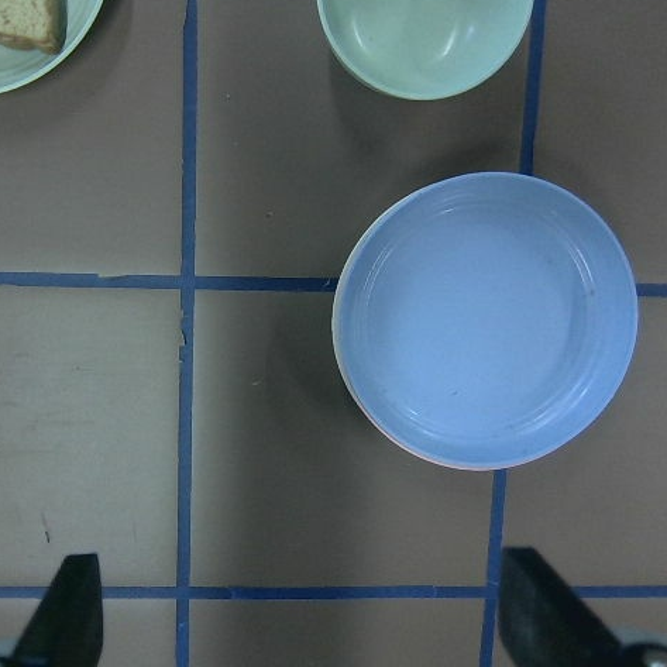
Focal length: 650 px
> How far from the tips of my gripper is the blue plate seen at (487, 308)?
About 36.5 cm.
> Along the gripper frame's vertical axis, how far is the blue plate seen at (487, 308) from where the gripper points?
Up 3.8 cm.
